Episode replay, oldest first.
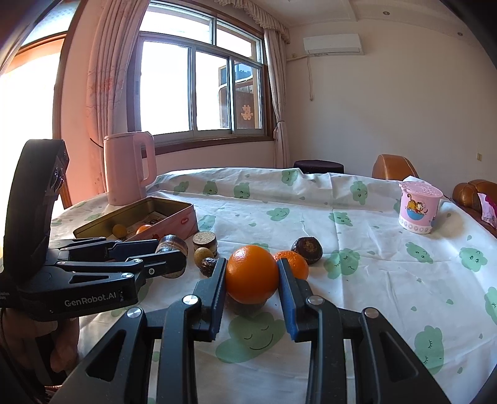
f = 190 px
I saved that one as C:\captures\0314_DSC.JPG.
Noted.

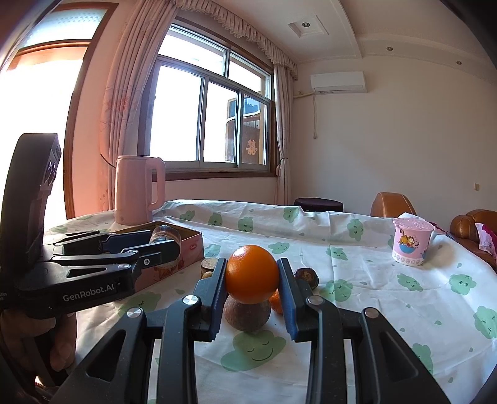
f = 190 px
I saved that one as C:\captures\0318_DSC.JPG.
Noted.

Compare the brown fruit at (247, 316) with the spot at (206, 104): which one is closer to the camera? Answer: The brown fruit at (247, 316)
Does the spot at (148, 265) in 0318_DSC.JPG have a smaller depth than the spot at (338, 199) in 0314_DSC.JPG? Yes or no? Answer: Yes
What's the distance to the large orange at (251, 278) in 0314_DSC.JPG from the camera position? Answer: Approximately 10.3 cm
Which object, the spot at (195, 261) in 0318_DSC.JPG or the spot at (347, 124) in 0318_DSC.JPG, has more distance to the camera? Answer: The spot at (347, 124) in 0318_DSC.JPG
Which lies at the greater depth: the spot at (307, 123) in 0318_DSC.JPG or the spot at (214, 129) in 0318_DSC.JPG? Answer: The spot at (307, 123) in 0318_DSC.JPG
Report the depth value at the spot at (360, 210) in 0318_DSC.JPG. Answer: Approximately 220.0 cm
